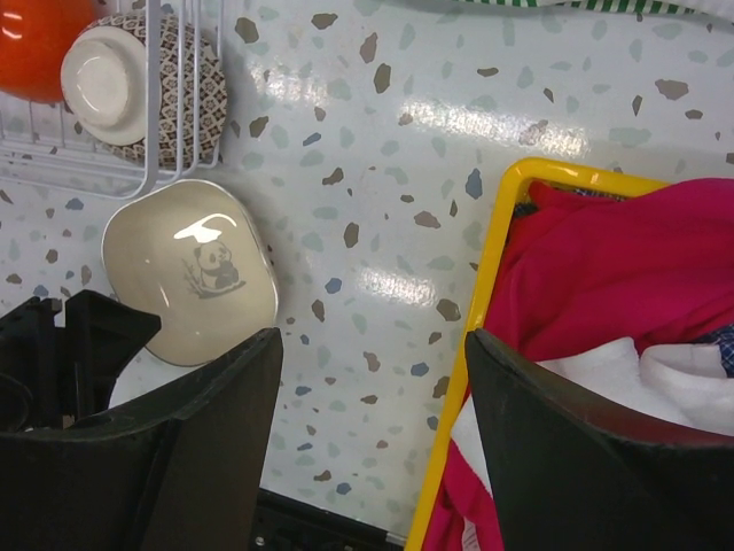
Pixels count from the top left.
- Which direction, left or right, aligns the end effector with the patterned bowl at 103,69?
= left
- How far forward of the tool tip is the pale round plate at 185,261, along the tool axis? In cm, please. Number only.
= 18.9
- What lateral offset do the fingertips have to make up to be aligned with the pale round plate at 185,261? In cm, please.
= 16.9 to the left
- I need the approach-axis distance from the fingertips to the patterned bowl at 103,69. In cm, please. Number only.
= 20.5
